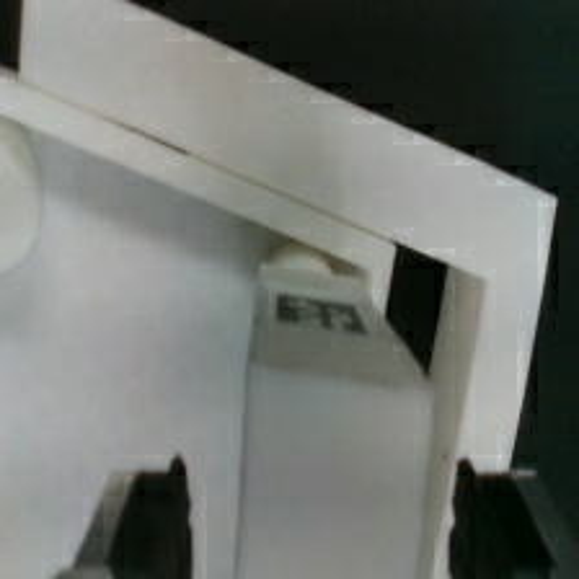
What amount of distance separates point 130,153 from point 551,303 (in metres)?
0.166

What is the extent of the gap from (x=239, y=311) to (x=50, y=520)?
0.298 feet

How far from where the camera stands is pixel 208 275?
0.523ft

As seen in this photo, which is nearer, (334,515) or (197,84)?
(334,515)

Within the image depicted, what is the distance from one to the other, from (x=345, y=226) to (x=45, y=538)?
0.141m

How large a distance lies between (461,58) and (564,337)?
0.080 metres

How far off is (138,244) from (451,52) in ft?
0.416

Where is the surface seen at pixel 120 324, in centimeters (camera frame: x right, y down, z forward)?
(-6.8, 0.9, 15.9)

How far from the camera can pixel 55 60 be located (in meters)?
0.123

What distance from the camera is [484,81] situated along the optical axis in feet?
0.523

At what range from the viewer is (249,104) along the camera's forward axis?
0.128 meters

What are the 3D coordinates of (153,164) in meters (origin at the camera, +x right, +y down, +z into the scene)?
(-0.044, -0.021, 0.127)

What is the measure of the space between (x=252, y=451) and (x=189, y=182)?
0.242ft

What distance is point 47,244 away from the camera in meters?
0.154

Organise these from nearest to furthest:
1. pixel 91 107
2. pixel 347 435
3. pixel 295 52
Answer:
pixel 347 435, pixel 91 107, pixel 295 52

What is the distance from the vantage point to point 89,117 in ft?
0.412

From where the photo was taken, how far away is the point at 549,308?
0.171m

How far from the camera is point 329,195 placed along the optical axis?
0.132 metres

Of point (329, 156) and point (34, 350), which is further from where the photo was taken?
point (34, 350)

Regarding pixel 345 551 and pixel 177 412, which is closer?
pixel 345 551

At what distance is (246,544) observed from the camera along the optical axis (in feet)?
0.231

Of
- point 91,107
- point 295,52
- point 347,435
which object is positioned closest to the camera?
point 347,435

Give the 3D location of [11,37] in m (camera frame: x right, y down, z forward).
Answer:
(-0.102, -0.050, 0.147)
